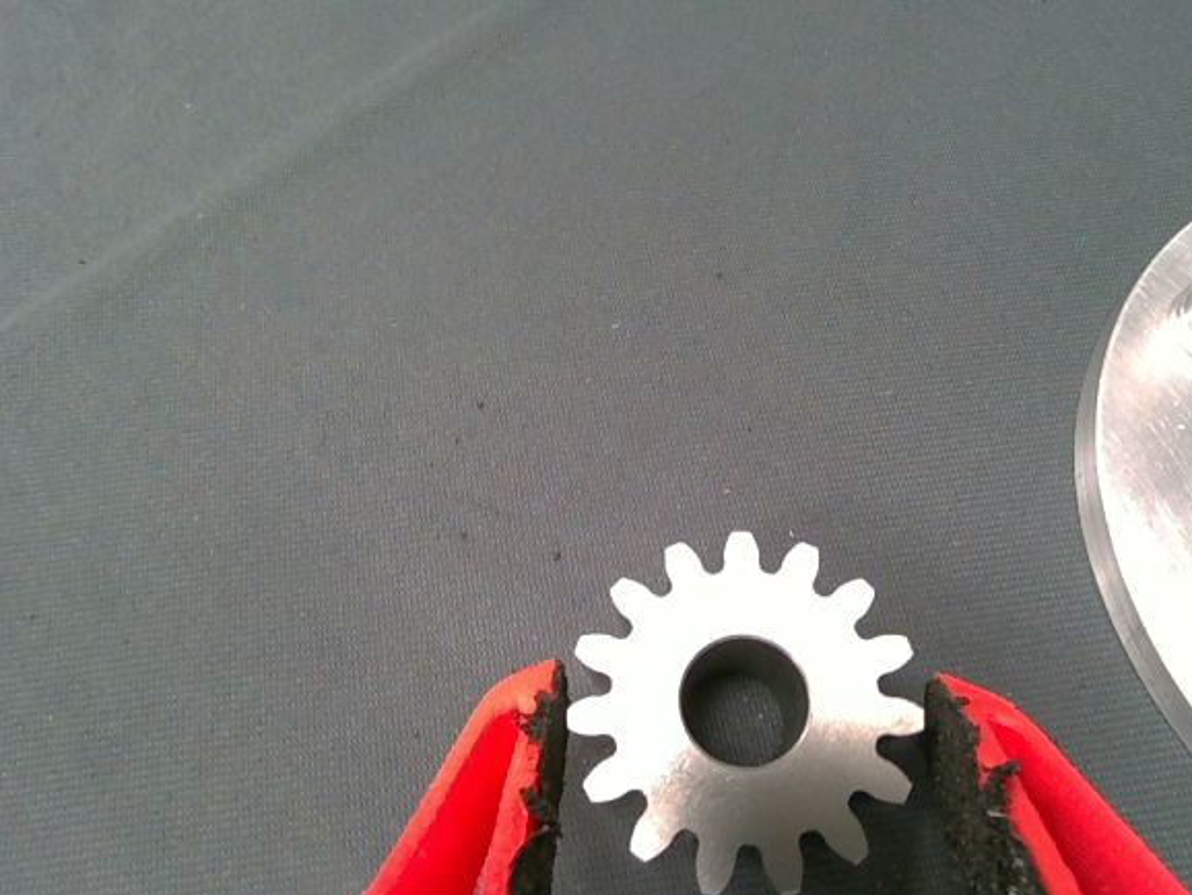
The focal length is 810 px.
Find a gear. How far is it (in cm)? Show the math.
Pixel: (731, 805)
Endpoints: (646, 860), (823, 596)
Size in the image = sqrt((823 - 646)**2 + (860 - 596)**2) = 318 px
True size ~ 3.5 cm
Depth = focal length * true size / size in the image = 810 * 3.5 / 318 = 8.9 cm
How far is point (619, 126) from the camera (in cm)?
15.4
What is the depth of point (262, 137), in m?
0.154
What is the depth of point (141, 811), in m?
0.112
